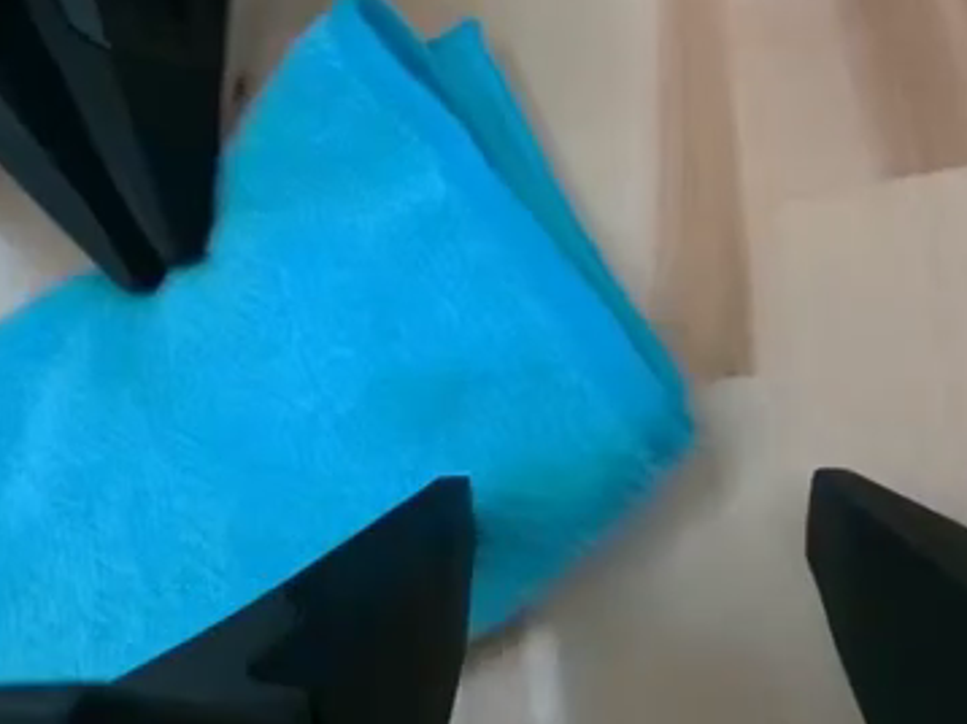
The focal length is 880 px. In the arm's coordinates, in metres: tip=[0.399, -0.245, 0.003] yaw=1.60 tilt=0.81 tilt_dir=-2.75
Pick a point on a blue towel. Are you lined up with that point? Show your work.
Blue towel: pixel (155, 444)
Where the gripper would land if lowered straight down: (655, 526)
Error right in the image ≈ -0.083 m
Error up in the image ≈ 0.018 m
Image right, in the arm's axes = (cos(yaw), sin(yaw)) = (cos(1.60), sin(1.60)) = (-0.029, 1.000)
Image up, in the arm's axes = (-sin(yaw), cos(yaw)) = (-1.000, -0.029)
Move = error right · image right + error up · image up = -0.083 · (-0.029, 1.000) + 0.018 · (-1.000, -0.029) = (-0.016, -0.084) m
Goal = tip + move = (0.399, -0.245) + (-0.016, -0.084) = (0.383, -0.329) m
Distance to move = √((-0.016)² + (-0.084)²) = 0.086 m
Lined up (within 0.02 m)? 0.086 ≥ 0.02, so no
